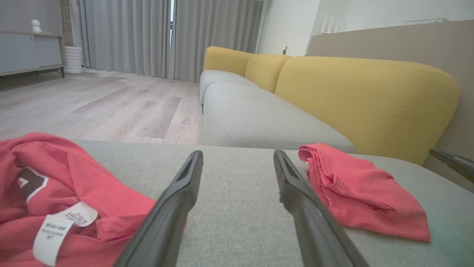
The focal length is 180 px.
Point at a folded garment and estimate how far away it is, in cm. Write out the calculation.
Pixel: (355, 193)
Edges: (307, 174), (427, 219)
Span in the image = √((427 − 307)² + (219 − 174)²) = 128 px
True span ≈ 17.4 cm
Distance = focal length × true span / span in the image = 180 × 17.4 / 128 = 24.5 cm
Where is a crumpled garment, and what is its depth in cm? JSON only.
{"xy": [73, 193], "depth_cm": 17.4}
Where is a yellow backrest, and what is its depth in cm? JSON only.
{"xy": [363, 92], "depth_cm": 76.2}
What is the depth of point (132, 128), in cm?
124.1
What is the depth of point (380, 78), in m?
0.69
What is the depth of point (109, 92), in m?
1.91
